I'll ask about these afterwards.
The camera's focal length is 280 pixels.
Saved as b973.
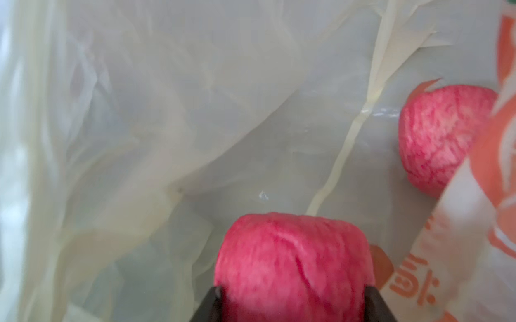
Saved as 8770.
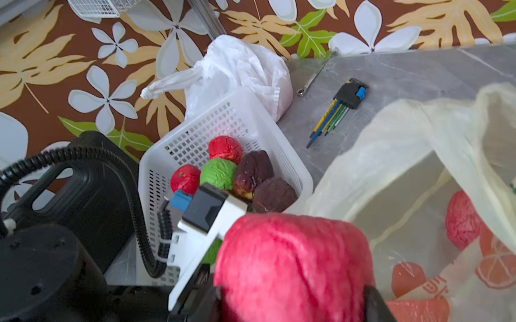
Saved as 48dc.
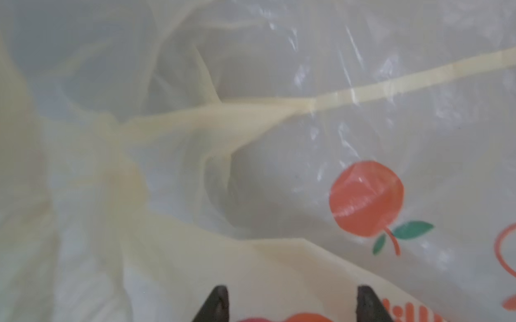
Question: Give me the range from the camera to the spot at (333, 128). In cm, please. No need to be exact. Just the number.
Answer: 15

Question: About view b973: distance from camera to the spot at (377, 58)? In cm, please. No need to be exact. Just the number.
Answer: 24

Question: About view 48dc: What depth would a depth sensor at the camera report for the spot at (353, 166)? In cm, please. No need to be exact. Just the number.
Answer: 16

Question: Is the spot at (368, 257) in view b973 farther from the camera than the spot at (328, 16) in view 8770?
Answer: no

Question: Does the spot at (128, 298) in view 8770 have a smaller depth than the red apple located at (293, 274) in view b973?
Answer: no

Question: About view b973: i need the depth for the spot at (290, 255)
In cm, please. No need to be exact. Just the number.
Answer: 8

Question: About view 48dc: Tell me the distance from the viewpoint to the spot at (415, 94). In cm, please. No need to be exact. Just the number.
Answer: 15

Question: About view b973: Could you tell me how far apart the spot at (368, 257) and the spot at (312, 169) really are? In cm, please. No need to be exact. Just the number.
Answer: 16

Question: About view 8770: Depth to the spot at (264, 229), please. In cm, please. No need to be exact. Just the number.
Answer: 9

